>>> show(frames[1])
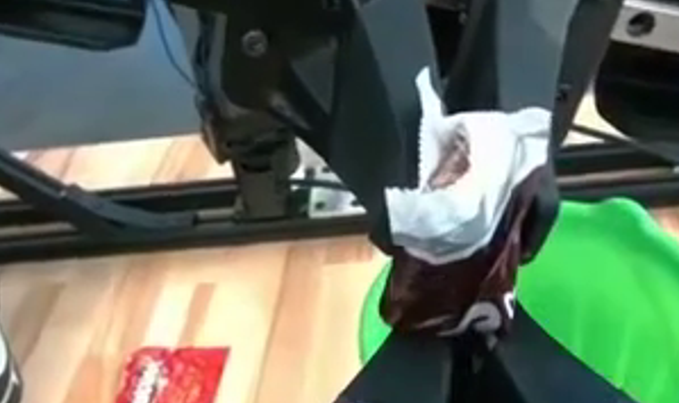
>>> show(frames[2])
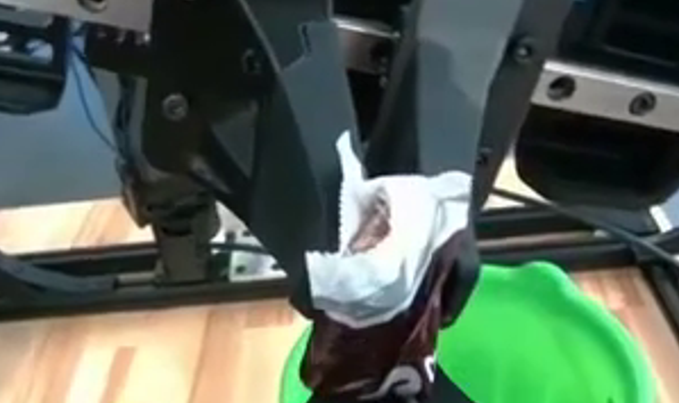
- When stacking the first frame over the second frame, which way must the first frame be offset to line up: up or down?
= down
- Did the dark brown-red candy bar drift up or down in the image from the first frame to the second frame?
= down
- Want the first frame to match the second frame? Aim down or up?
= up
